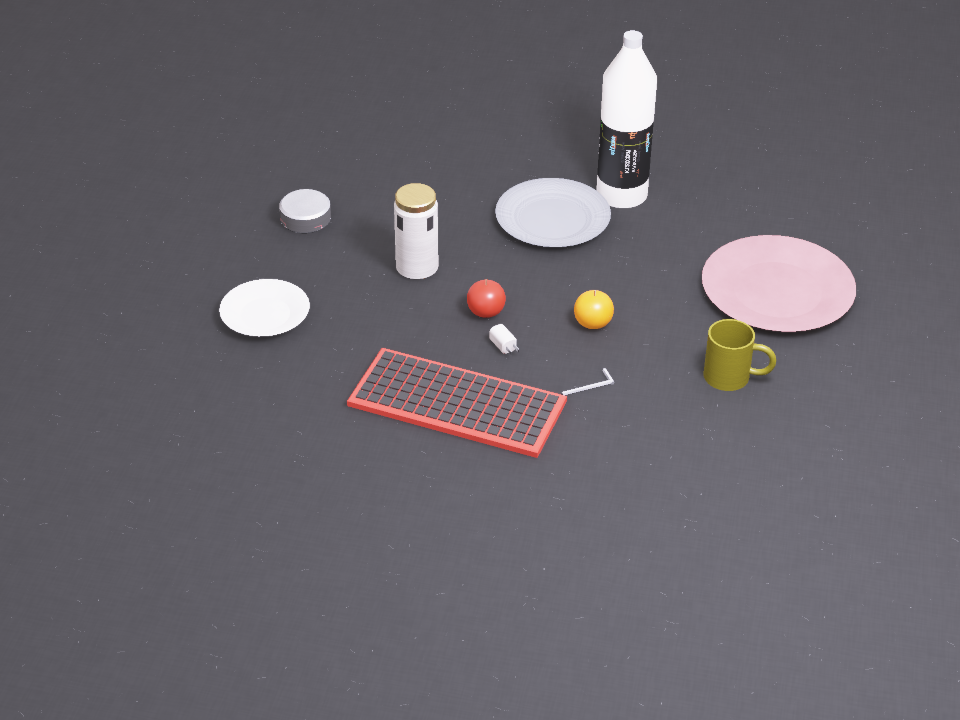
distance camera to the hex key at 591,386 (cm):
270
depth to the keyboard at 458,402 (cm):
266
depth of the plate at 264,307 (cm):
284
